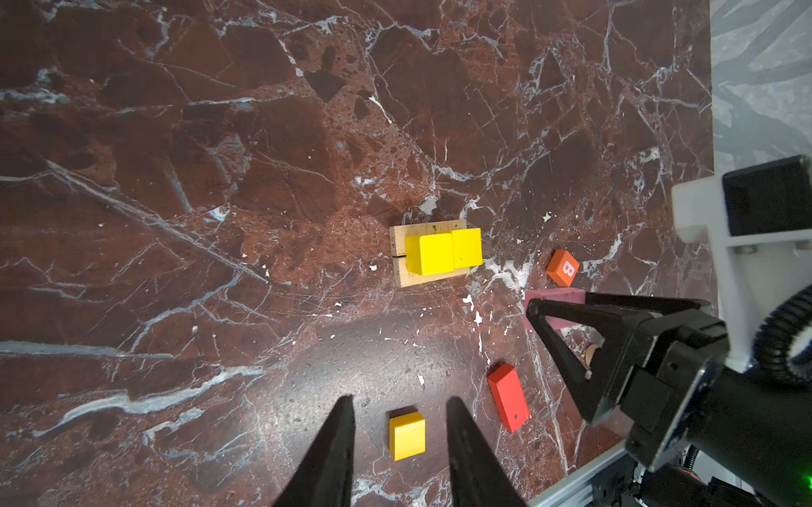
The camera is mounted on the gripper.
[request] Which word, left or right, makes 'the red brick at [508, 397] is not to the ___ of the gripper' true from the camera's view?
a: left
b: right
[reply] a
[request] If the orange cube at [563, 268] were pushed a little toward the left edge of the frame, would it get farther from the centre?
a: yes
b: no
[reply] b
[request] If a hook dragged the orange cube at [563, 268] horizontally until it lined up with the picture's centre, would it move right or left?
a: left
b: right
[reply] a
